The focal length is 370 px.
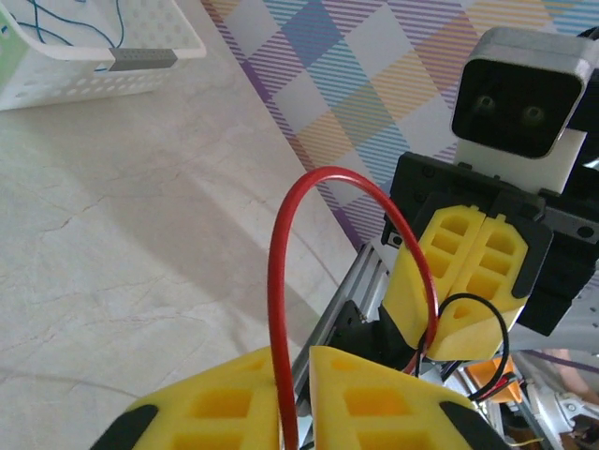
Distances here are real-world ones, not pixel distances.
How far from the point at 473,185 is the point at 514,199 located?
20mm

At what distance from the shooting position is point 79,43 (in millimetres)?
368

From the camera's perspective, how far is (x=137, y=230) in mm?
328

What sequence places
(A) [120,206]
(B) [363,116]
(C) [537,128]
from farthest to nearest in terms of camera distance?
(B) [363,116], (A) [120,206], (C) [537,128]

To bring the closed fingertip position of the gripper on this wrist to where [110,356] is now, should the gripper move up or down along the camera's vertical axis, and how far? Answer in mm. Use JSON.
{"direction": "down", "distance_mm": 58}

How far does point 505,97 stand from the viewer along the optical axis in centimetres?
14.5

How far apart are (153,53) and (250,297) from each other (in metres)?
0.256

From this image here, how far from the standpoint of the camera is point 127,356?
27.1 centimetres

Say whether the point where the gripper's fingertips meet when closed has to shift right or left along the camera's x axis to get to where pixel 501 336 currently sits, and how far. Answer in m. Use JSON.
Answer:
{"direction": "right", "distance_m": 0.077}

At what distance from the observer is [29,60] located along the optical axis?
9.28 inches

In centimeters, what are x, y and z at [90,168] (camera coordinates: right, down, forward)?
(-17.8, -5.1, 31.8)

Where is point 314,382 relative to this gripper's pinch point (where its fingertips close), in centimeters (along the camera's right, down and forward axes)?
(0.3, -0.4, -2.0)

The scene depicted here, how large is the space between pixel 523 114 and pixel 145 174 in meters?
0.325

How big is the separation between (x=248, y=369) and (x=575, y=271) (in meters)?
0.170

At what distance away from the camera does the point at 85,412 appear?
0.770 ft

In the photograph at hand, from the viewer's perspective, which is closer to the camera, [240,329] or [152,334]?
[152,334]

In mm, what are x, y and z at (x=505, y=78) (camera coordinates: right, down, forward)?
(81, -57, 140)

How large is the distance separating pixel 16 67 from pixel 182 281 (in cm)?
20.2

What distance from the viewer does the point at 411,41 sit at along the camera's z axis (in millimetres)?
613

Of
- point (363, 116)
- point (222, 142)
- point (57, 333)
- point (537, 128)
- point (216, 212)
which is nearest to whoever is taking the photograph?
point (537, 128)

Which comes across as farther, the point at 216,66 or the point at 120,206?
the point at 216,66

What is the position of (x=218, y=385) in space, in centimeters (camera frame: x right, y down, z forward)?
(-1.5, 3.1, 7.1)

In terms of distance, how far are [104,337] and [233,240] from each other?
0.610ft

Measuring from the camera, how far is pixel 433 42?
0.601 metres

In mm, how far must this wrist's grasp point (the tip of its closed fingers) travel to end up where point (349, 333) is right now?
407

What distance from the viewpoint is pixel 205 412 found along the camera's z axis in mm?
69
